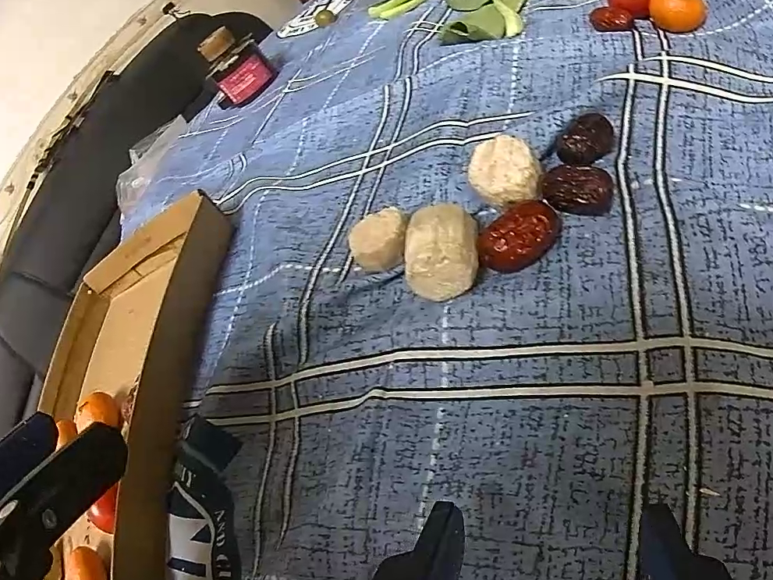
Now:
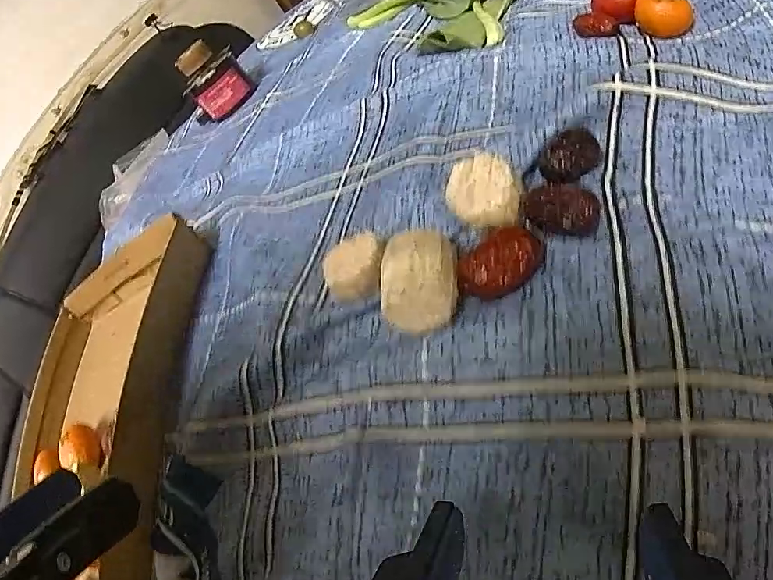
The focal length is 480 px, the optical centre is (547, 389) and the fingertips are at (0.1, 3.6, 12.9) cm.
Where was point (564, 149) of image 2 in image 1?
[580, 133]
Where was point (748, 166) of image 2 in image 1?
[754, 153]
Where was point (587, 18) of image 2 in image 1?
[603, 12]
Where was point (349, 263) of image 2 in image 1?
[373, 236]
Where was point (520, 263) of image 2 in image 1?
[538, 237]
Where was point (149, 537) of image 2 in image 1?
[163, 498]
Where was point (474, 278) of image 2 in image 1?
[494, 250]
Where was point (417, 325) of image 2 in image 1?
[439, 292]
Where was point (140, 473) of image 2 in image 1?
[157, 438]
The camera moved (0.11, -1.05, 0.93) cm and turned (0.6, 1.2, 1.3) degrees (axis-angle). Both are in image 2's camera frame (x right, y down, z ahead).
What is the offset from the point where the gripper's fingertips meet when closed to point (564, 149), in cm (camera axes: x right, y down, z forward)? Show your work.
In image 1: (580, 133)
Lens distortion: too large to triangulate
Depth by eye ~ 17.2 cm
Right of the camera ~ 0.7 cm
Down from the camera ~ -9.4 cm
Offset = (right, down, depth) - fingertips = (0.7, -9.4, 17.2) - (0.1, 3.6, 12.9) = (0.6, -13.0, 4.3) cm
If I closed now, would that point be between the fingertips? no
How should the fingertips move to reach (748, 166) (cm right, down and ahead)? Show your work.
In image 1: (754, 153)
Lens distortion: too large to triangulate
Depth by eye ~ 16.4 cm
Right of the camera ~ 8.0 cm
Down from the camera ~ -8.8 cm
Offset = (right, down, depth) - fingertips = (8.0, -8.8, 16.4) - (0.1, 3.6, 12.9) = (7.9, -12.4, 3.5) cm
If I closed now, would that point be between the fingertips? no
